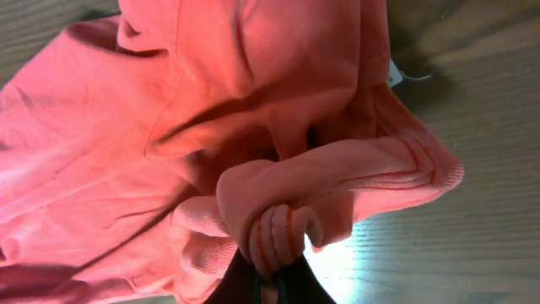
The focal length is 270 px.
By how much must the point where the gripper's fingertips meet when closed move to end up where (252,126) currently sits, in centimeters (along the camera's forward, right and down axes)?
(10.3, -1.1, -5.2)

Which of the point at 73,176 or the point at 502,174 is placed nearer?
the point at 502,174

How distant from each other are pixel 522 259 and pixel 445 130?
11.4 cm

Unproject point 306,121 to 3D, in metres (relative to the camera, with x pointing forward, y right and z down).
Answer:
(0.182, 0.026, -0.020)

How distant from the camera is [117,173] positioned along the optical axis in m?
0.246

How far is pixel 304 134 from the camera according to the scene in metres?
0.186

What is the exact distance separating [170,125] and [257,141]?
71mm

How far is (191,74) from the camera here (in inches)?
7.54

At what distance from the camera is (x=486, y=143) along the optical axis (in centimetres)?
18.0

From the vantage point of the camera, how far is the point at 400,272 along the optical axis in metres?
0.223

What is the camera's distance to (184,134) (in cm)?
21.2

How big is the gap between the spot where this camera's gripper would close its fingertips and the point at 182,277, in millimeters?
210

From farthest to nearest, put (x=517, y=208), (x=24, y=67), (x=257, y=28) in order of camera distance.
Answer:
(x=24, y=67) → (x=517, y=208) → (x=257, y=28)

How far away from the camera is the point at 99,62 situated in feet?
0.677

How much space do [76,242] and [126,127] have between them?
16.1 centimetres

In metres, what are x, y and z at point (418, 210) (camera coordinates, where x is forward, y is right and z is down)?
(0.204, 0.113, 0.045)

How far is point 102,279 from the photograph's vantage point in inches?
11.77

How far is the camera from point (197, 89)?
0.197m

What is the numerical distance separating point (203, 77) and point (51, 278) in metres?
0.312

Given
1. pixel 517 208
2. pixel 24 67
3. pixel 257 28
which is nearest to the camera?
pixel 257 28

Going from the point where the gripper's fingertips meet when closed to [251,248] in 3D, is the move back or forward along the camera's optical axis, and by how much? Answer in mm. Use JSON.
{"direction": "back", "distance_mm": 18}

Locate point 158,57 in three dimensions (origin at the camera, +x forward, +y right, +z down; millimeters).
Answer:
(195, -78, -66)

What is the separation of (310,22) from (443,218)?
169 millimetres

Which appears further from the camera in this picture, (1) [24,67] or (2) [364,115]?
(1) [24,67]

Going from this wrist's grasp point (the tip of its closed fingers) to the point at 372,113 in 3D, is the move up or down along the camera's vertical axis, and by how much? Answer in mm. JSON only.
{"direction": "up", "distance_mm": 59}

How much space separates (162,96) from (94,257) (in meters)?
0.209

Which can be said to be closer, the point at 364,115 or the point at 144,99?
the point at 364,115
